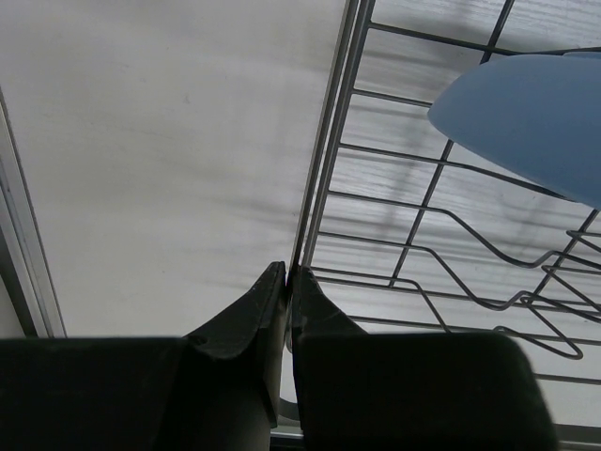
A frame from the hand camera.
Operator: camera to pixel (x=469, y=393) distance pls
Robot: ~30 mm.
Operator: Can you see whether pixel (x=248, y=342) or pixel (x=249, y=256) is farther from the camera?
Robot: Pixel (x=249, y=256).
Operator: Which is nearer in depth, pixel (x=192, y=151) or the zigzag dividers seen at (x=488, y=283)?
Robot: Pixel (x=192, y=151).
